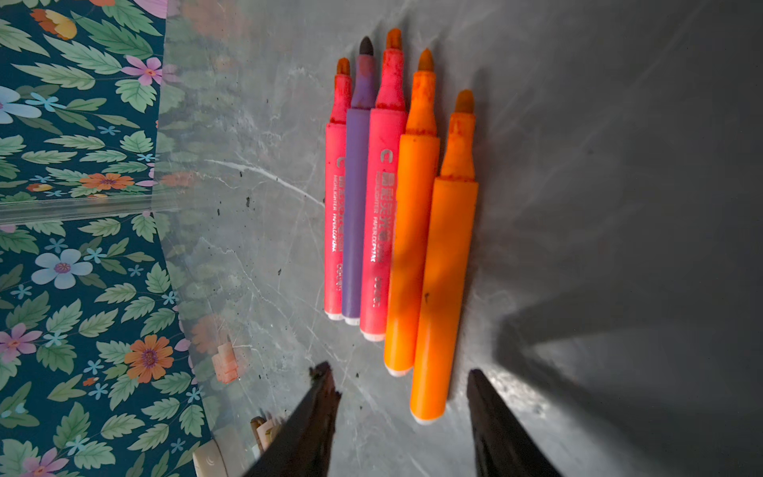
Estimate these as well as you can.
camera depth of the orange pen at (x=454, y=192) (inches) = 3.5
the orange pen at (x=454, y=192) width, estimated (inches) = 0.6
